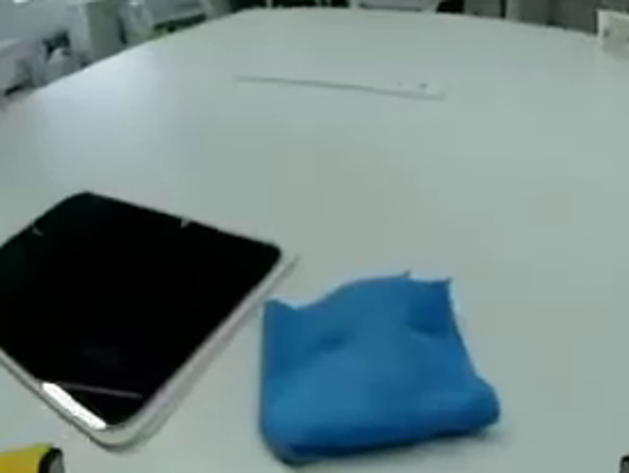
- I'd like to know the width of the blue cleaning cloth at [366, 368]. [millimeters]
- Looks like 93 mm.
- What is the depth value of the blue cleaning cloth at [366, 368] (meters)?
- Roughly 0.201 m from the viewpoint.
